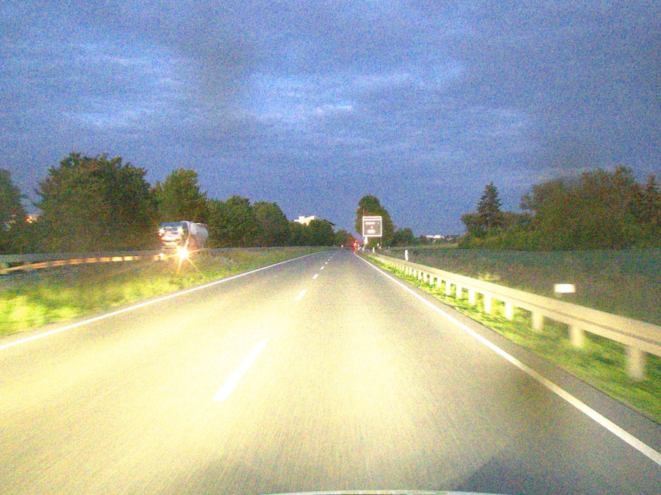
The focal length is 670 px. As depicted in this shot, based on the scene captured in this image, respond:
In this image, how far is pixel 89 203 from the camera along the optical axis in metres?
53.0

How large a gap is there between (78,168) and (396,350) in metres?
52.9

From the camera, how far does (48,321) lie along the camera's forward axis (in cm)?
1271

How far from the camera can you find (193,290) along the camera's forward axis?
21.8 meters

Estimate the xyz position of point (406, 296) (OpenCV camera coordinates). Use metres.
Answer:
(2.29, 1.41, 20.05)

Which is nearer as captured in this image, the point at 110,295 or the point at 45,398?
the point at 45,398

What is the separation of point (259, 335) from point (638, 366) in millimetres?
6046

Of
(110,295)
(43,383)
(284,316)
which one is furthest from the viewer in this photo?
(110,295)

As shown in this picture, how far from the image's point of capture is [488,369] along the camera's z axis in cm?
833

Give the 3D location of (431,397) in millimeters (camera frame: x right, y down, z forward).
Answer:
(1017, 1451, 6709)

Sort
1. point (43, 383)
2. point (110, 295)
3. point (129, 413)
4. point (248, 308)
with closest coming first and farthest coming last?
point (129, 413), point (43, 383), point (248, 308), point (110, 295)

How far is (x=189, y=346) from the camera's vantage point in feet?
33.6

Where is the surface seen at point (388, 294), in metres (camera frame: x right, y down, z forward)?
(1.84, 1.42, 21.13)

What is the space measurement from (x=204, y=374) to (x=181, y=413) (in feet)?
5.86

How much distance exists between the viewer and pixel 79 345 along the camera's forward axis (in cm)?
1005

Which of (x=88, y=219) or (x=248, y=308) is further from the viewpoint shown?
(x=88, y=219)

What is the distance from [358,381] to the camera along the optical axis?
24.8ft

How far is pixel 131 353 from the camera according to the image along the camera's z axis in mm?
9361

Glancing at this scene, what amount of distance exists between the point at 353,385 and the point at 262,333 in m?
4.57

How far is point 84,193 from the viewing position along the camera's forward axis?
5236cm

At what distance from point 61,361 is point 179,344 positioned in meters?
1.87

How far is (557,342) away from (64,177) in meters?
49.8

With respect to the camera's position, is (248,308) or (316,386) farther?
(248,308)
